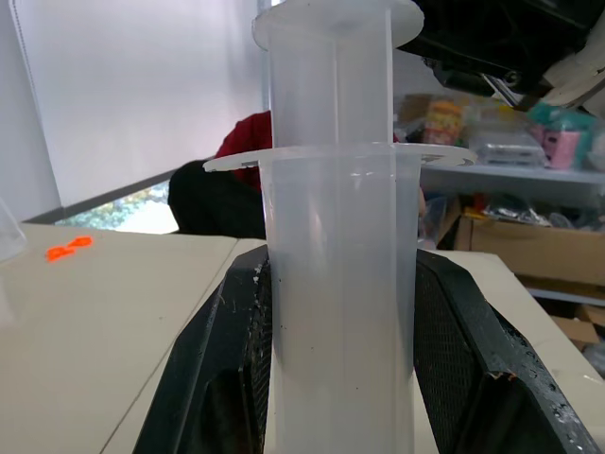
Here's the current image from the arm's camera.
d(the syringe at (341, 303), the spot at (392, 271)) (inches): 0.5
depth of the spot at (392, 271) (inches): 3.2
the syringe at (341, 303) distance from viewpoint (inches): 3.2
distance camera to the spot at (397, 19) (inches): 3.4
